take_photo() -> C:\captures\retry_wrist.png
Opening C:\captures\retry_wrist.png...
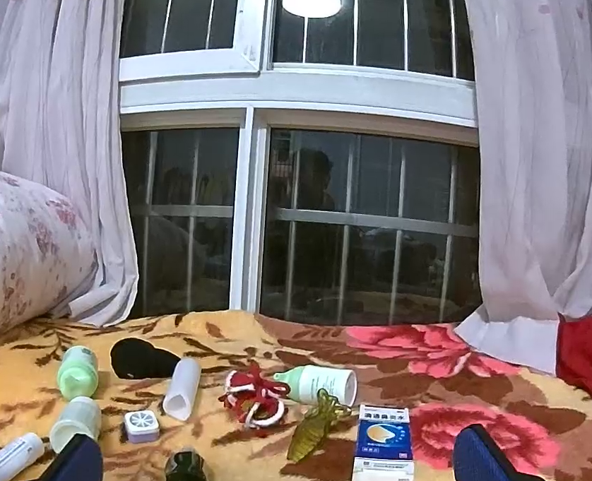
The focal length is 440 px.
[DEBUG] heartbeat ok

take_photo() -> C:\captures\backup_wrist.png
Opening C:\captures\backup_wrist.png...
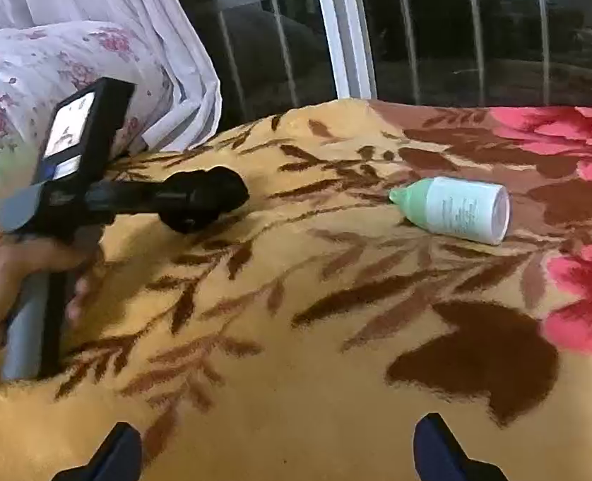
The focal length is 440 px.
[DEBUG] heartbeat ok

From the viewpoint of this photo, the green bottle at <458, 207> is 31 cm away.
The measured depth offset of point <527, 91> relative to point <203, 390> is 36 cm.
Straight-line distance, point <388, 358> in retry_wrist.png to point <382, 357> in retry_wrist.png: 1 cm.
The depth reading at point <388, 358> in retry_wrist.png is 65 cm.
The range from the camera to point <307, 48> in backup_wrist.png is 72 cm.
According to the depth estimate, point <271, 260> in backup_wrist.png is 35 cm from the camera.
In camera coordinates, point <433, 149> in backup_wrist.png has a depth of 48 cm.
